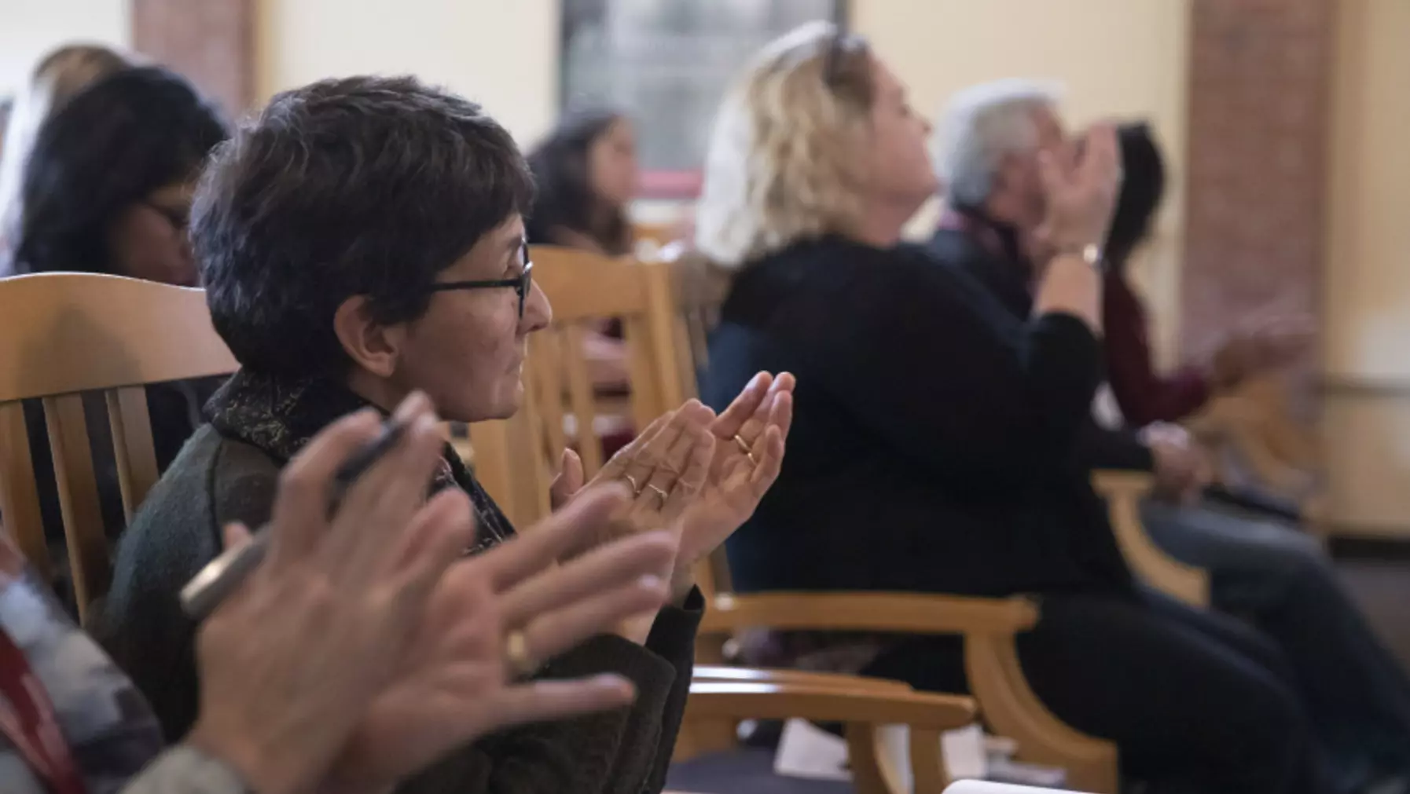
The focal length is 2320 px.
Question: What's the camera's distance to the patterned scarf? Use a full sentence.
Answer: Seen from the camera, the patterned scarf lies at a depth of 1.55 meters.

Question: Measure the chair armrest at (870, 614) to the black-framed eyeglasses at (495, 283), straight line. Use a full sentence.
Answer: A string stretched from the chair armrest at (870, 614) to the black-framed eyeglasses at (495, 283) would measure 0.81 meters.

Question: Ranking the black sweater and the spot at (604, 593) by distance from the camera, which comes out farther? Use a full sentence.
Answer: Between the black sweater and the spot at (604, 593), the one lying at greater depth is the black sweater.

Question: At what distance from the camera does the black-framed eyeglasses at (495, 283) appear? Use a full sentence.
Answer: From where the picture was taken, the black-framed eyeglasses at (495, 283) is about 1.59 meters away.

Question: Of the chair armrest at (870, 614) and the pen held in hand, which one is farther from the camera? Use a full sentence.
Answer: Measured from the camera, the farther of the pen held in hand and the chair armrest at (870, 614) is the chair armrest.

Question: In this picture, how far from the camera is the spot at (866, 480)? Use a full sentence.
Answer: Looking through the camera, the spot at (866, 480) is about 2.37 meters away.

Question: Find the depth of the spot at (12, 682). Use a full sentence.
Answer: Looking through the camera, the spot at (12, 682) is about 1.24 meters away.

